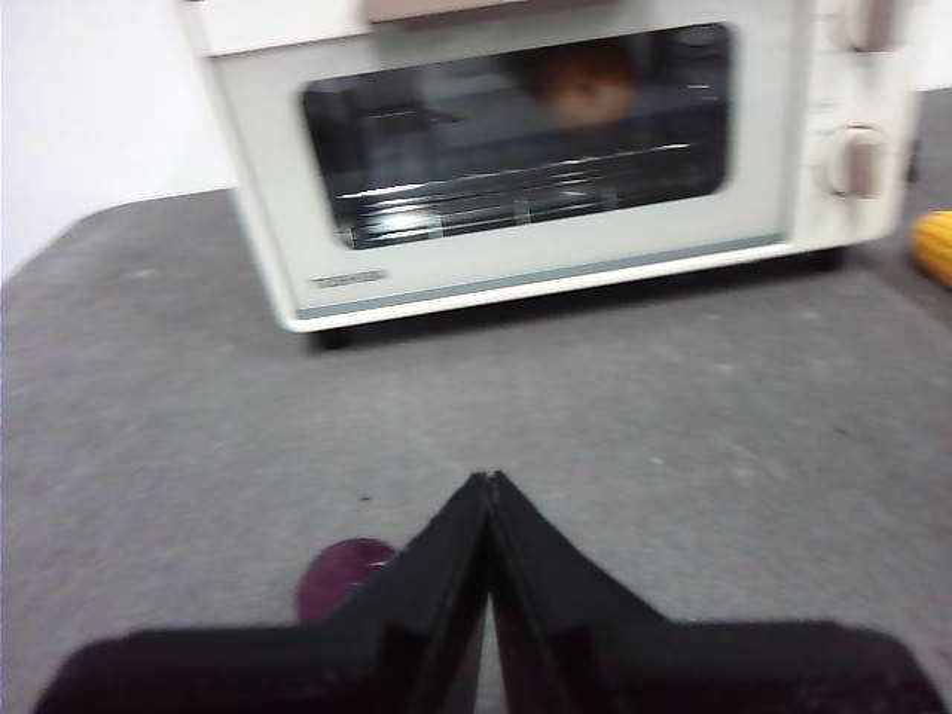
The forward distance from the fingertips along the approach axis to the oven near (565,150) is 11 inches.
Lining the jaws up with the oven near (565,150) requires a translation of 2 inches right and 2 inches up.
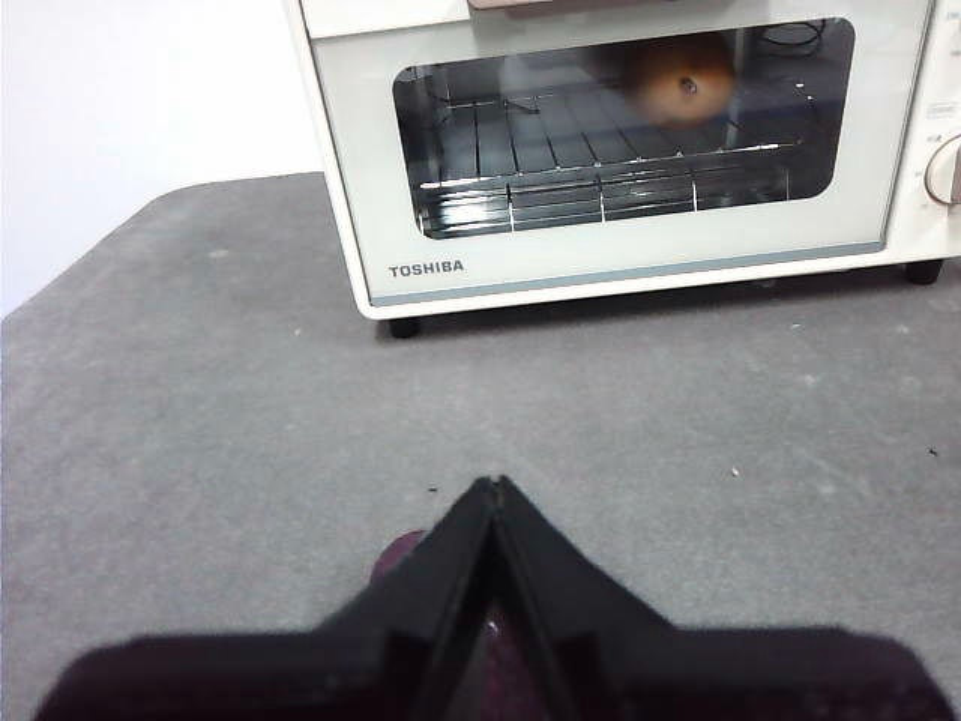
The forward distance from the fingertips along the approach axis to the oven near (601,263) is 11 inches.
